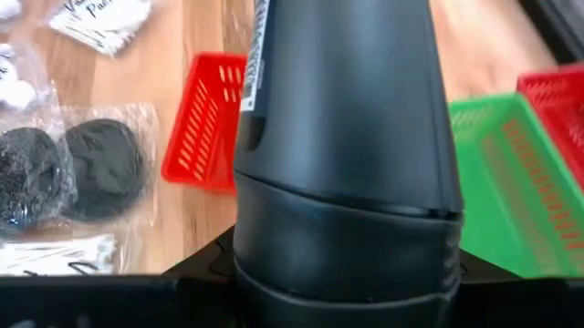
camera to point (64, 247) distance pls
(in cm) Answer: 21.7 centimeters, roughly.
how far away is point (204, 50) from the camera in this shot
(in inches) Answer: 12.3 inches or so.
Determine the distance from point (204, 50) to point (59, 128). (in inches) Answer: About 6.1 inches.
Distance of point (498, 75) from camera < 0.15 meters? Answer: no
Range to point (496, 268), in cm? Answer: 6.3 centimeters or so.
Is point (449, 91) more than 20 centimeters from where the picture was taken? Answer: yes
